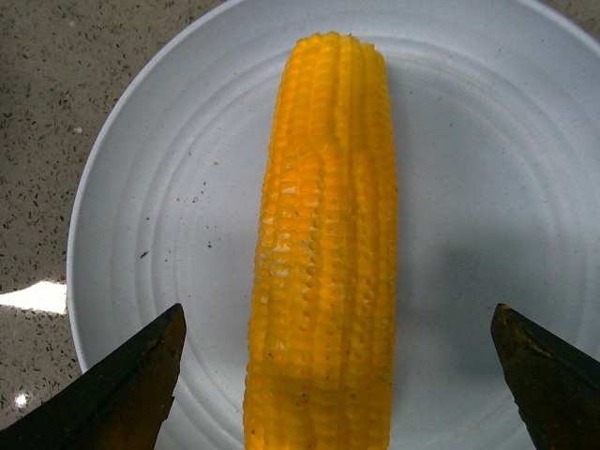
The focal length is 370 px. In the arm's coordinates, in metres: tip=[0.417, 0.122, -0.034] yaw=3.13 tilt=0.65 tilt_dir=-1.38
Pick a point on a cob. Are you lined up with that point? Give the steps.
Cob: pixel (322, 328)
Where the gripper would land if lowered vertically: (331, 309)
Error right in the image ~ -0.003 m
Error up in the image ~ -0.005 m
Image right, in the arm's axes = (cos(yaw), sin(yaw)) = (cos(3.13), sin(3.13)) = (-1.000, 0.012)
Image up, in the arm's axes = (-sin(yaw), cos(yaw)) = (-0.012, -1.000)
Move = error right * image right + error up * image up = -0.003 * (-1.000, 0.012) + (-0.005) * (-0.012, -1.000) = (0.003, 0.005) m
New position = tip + move = (0.417, 0.122) + (0.003, 0.005) = (0.420, 0.127) m
Distance to move = sqrt(0.003**2 + 0.005**2) = 0.006 m
Lined up (within 0.02 m)? 0.006 < 0.02, so yes
